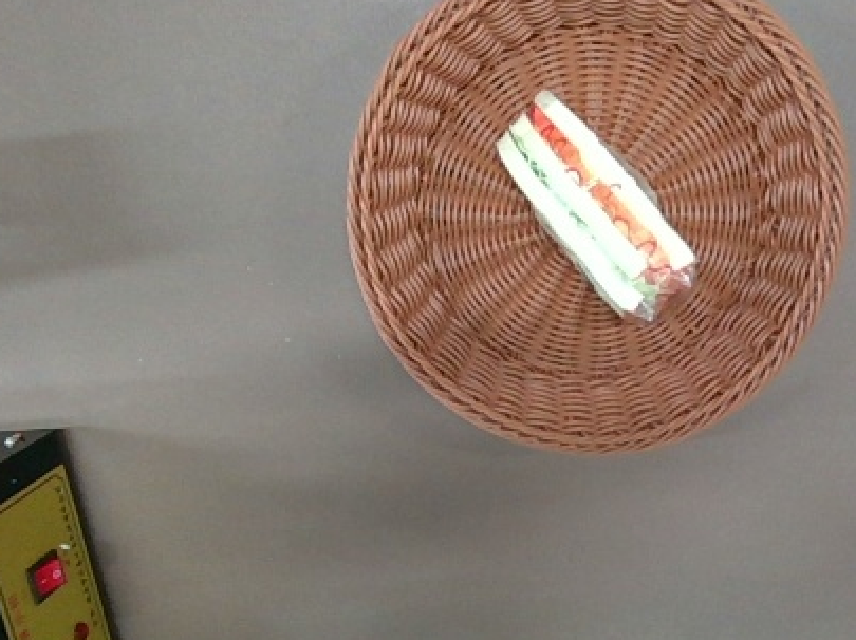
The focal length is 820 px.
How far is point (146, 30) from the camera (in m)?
0.50
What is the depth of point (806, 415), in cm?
57.5
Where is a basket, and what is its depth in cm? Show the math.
Pixel: (696, 83)
Opposite edges: (349, 198), (846, 198)
Size in the image = 846 − 349 = 497 px
True size ≈ 28.9 cm
Distance from the camera = focal length × true size ÷ size in the image = 820 × 28.9 ÷ 497 = 47.7 cm
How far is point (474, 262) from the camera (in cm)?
53.0
